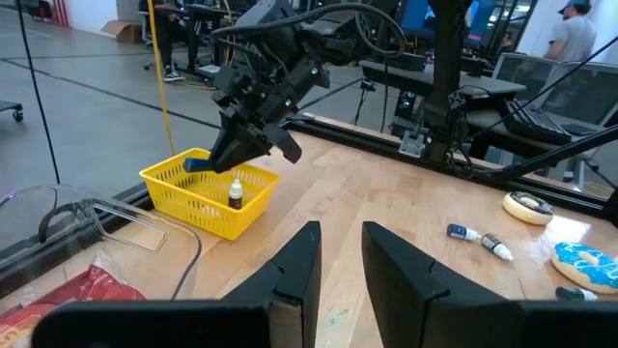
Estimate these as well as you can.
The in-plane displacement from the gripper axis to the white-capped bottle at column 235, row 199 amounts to 0.12 m left and 0.12 m down.
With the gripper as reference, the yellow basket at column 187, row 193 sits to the left.
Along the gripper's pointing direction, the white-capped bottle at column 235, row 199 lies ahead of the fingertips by 0.29 m.
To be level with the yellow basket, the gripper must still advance 0.25 m.
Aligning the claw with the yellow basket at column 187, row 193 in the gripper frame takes 0.16 m left and 0.09 m down.
